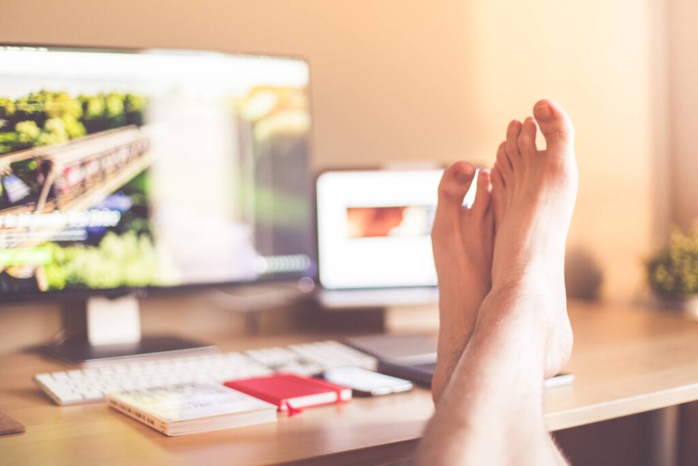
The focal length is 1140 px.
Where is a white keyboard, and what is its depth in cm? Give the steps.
Position in the image: (199, 371)
Endpoints: (39, 385), (372, 357)
Apparent size = sqrt((372 - 39)^2 + (385 - 357)^2) = 334 px
Physical size: about 39.8 cm
Depth = focal length * physical size / apparent size = 1140 * 39.8 / 334 = 135.8 cm
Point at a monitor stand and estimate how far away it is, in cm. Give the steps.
Position in the image: (112, 335)
Endpoints: (63, 330), (216, 348)
Apparent size = sqrt((216 - 63)^2 + (348 - 330)^2) = 154 px
Physical size: about 20.6 cm
Depth = focal length * physical size / apparent size = 1140 * 20.6 / 154 = 152.5 cm
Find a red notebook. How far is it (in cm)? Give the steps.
Position in the image: (291, 390)
Endpoints: (225, 385), (350, 396)
Apparent size = sqrt((350 - 225)^2 + (396 - 385)^2) = 125 px
Physical size: about 13.7 cm
Depth = focal length * physical size / apparent size = 1140 * 13.7 / 125 = 124.9 cm
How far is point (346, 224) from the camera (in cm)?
163.0
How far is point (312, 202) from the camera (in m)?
1.630
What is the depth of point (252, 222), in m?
1.573
